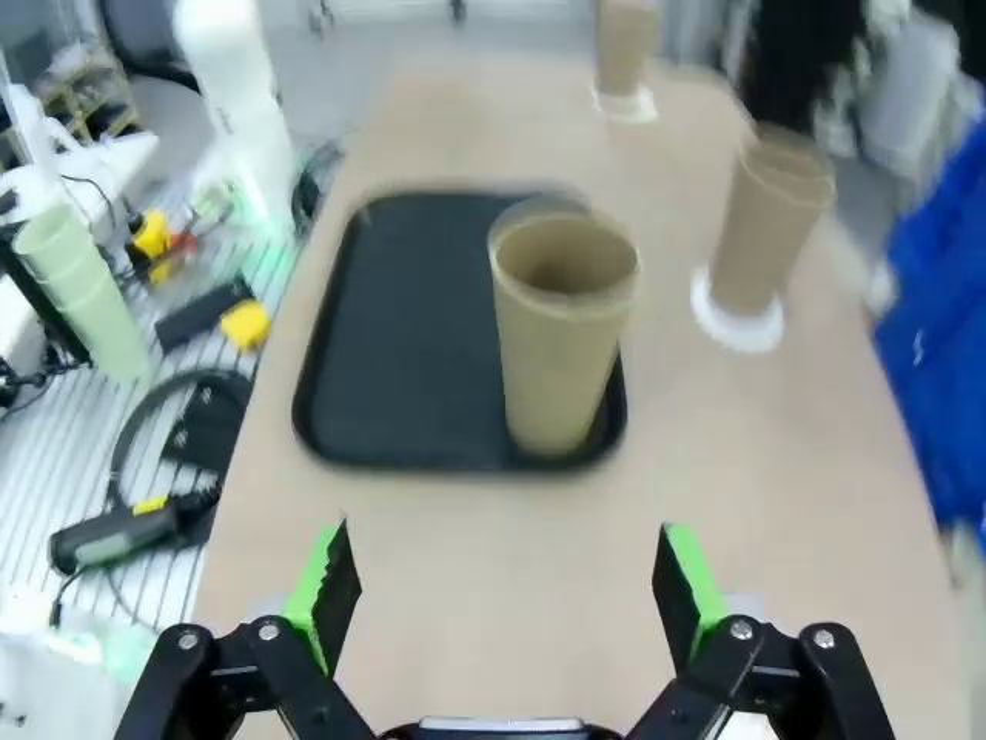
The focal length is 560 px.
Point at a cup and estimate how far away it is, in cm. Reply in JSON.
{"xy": [566, 269], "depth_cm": 35.2}
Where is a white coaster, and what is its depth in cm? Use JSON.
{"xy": [747, 335], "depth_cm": 48.3}
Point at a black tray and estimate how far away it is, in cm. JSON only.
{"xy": [398, 392], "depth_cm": 44.6}
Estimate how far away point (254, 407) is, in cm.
43.9
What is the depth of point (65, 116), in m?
2.070
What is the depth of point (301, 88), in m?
2.712
